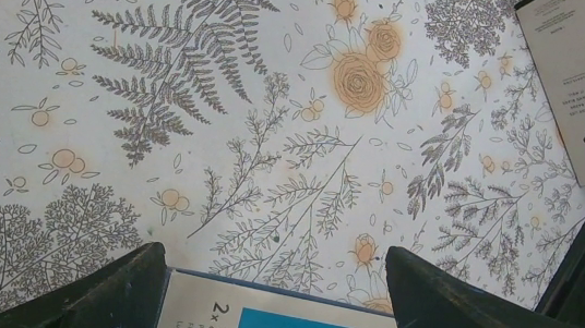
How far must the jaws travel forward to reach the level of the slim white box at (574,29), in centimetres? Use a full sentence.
The approach-axis offset between the TCP and the slim white box at (574,29) is 23.7 centimetres.
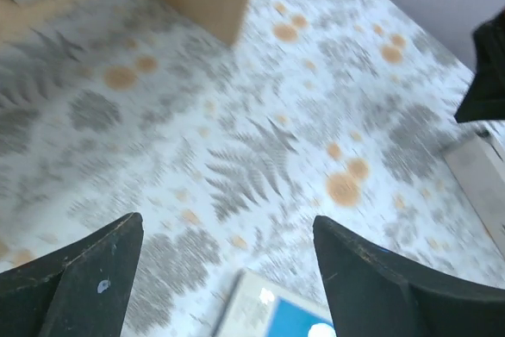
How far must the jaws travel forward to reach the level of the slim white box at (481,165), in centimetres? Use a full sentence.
The approach-axis offset between the TCP and the slim white box at (481,165) is 21.2 centimetres.
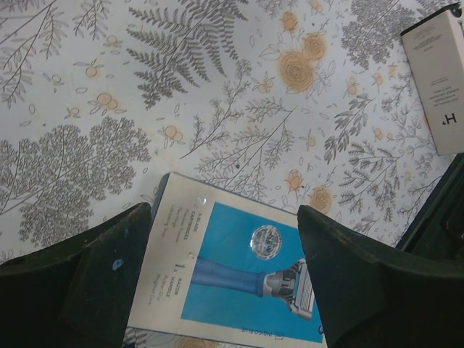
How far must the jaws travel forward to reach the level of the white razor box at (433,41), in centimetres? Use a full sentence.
The approach-axis offset between the TCP and the white razor box at (433,41) is 26.1 centimetres.
